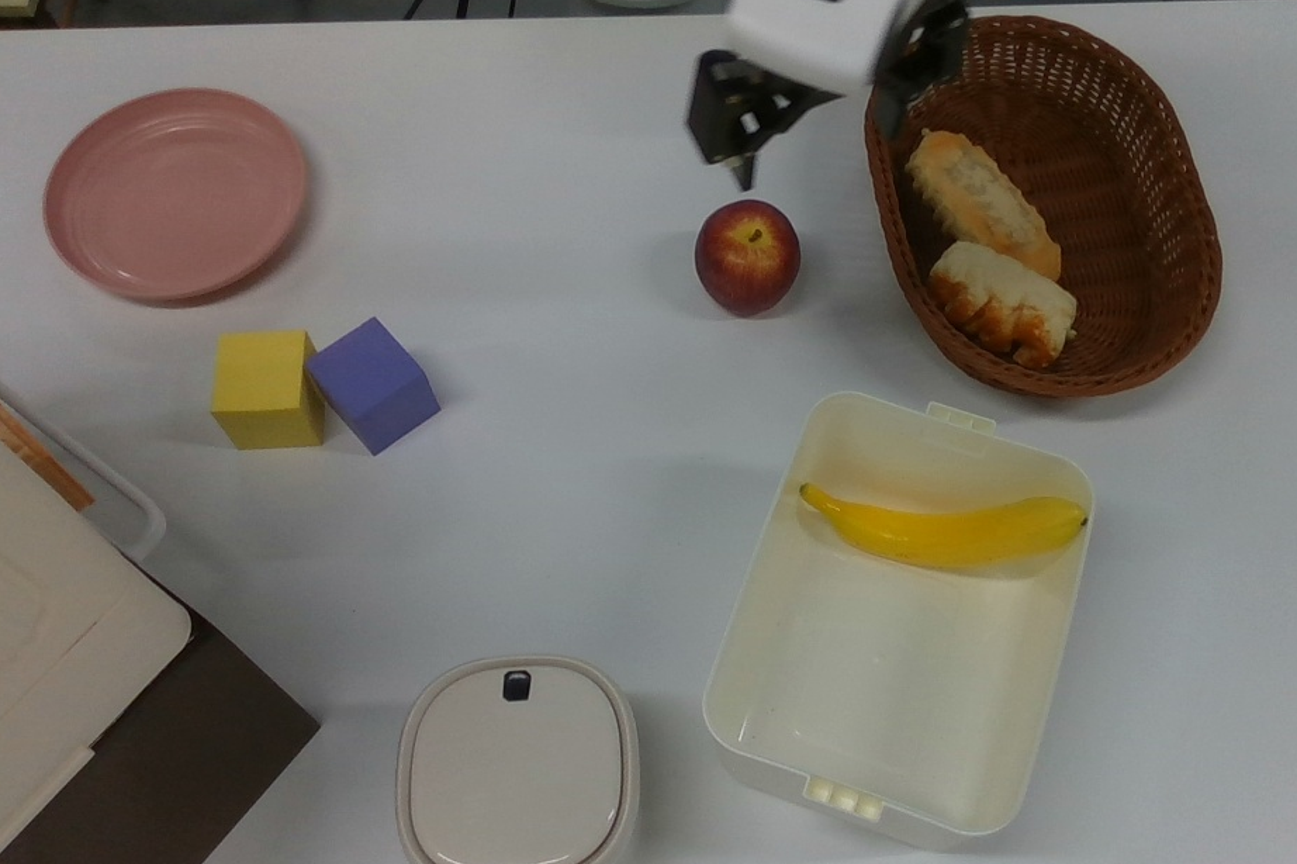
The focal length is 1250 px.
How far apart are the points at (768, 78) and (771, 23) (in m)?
0.11
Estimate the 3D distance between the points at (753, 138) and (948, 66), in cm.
11.4
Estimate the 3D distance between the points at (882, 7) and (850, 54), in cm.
2.3
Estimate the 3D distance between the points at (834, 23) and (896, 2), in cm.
2.8
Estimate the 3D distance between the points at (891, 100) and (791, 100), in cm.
8.9
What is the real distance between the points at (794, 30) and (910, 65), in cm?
19.2
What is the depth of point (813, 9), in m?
0.51
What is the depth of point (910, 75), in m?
0.68
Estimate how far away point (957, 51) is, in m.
0.66
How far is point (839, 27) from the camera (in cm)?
51.2
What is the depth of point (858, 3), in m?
0.51
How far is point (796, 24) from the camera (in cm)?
51.2
